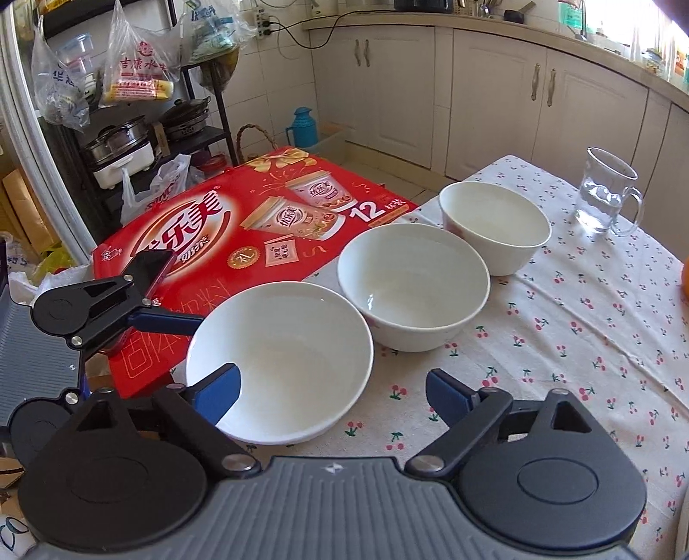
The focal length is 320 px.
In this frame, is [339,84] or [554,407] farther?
[339,84]

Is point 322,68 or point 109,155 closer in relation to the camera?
point 109,155

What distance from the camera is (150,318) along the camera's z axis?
0.190 meters

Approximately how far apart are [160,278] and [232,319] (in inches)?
8.24

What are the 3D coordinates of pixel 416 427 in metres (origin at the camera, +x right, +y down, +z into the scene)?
(0.055, 0.088, 0.197)

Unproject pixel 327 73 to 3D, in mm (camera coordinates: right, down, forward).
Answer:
(-37, -1197, 1424)

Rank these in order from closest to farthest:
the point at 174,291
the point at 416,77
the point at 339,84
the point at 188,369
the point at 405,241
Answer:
the point at 188,369
the point at 405,241
the point at 174,291
the point at 416,77
the point at 339,84

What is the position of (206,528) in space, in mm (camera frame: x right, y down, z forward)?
(-19, 34, 36)

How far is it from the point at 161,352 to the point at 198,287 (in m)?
0.093

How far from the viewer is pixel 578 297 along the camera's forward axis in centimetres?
25.5

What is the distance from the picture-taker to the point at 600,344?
21.5 cm

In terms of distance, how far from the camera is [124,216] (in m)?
0.881

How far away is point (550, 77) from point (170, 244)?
119.2 cm

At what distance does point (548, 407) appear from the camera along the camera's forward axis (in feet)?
0.239

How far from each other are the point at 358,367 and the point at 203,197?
1.398 ft

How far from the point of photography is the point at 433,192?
1406 mm

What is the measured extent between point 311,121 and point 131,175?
2.990ft

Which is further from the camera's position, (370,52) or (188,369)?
(370,52)

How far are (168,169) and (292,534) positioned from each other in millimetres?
1064

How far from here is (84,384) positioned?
0.426ft

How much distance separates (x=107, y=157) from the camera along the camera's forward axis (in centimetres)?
79.6

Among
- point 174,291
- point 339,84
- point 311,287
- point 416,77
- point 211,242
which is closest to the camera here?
point 311,287

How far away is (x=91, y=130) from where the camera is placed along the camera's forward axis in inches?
35.56
